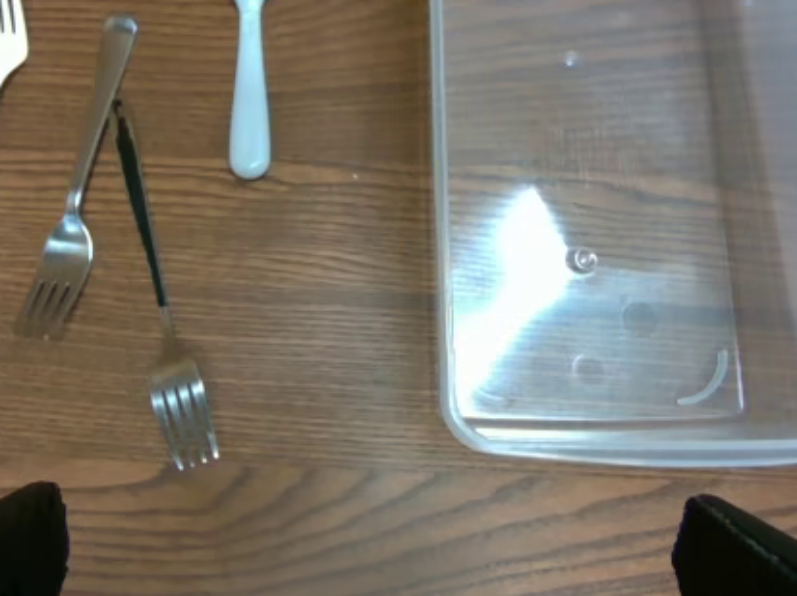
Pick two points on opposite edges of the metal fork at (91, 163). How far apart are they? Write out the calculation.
True size ≈ 18.1 cm
Edge pixels: (40, 336), (134, 24)
Apparent size = sqrt((134 - 40)^2 + (336 - 24)^2) = 326 px
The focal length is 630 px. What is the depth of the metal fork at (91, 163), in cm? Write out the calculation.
Depth = focal length * true size / apparent size = 630 * 18.1 / 326 = 35.0 cm
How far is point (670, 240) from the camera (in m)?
0.341
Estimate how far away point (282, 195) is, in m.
0.337
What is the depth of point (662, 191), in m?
0.347
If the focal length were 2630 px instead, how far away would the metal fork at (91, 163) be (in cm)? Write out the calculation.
Depth = focal length * true size / apparent size = 2630 * 18.1 / 326 = 146.0 cm
